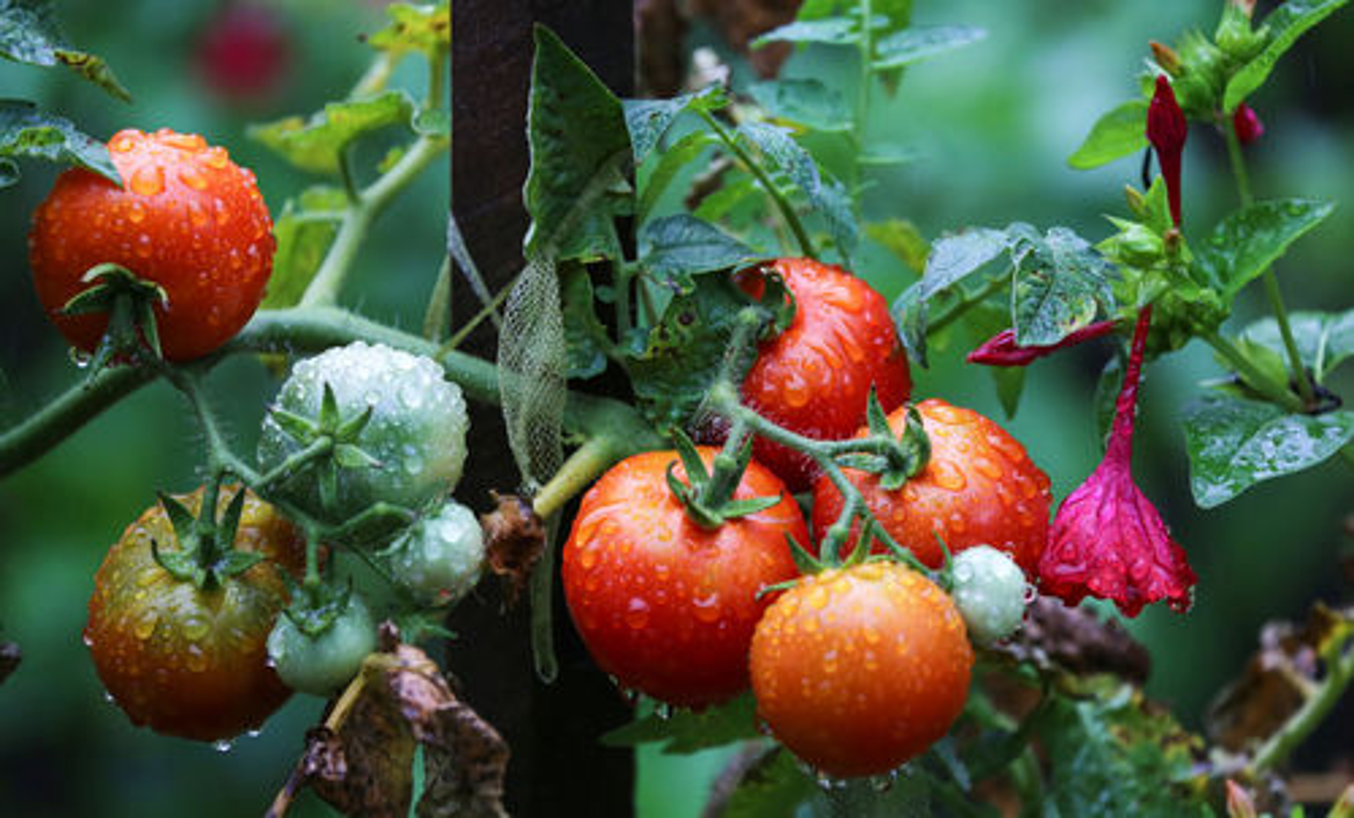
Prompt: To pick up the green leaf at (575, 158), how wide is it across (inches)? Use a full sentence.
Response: The span of the green leaf at (575, 158) from edge to edge is 1.0 in.

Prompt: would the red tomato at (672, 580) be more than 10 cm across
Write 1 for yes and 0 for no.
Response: 0

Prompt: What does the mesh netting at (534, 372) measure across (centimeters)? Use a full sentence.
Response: The mesh netting at (534, 372) is roughly 1.6 cm across.

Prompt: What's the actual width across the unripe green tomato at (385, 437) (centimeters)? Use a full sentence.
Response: A grasp on the unripe green tomato at (385, 437) requires a jaw opening of about 4.8 cm.

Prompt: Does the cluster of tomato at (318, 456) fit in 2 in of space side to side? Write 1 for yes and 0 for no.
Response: 0

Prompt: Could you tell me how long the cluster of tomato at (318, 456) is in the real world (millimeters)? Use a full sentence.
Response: The physical length of the cluster of tomato at (318, 456) comes to roughly 137 mm.

